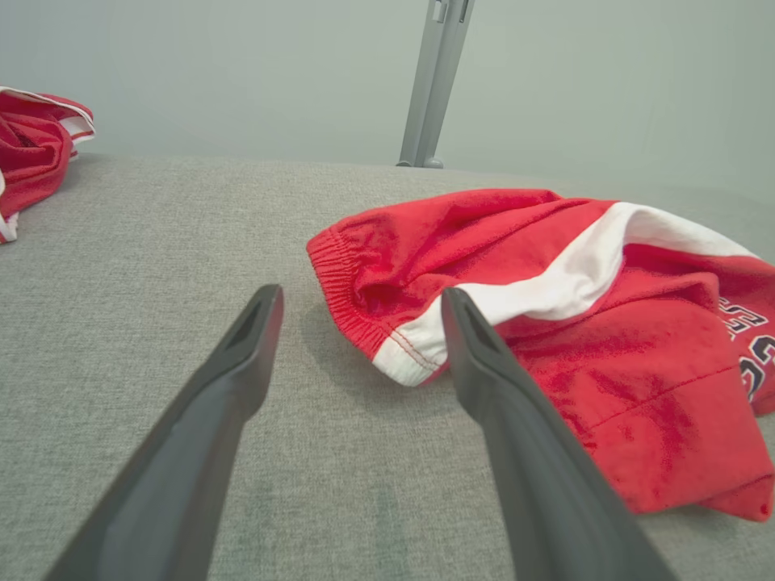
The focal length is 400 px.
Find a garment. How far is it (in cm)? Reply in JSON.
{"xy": [560, 323], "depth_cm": 17.3}
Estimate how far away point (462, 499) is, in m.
0.157
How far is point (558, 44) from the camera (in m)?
0.645
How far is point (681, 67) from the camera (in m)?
0.691
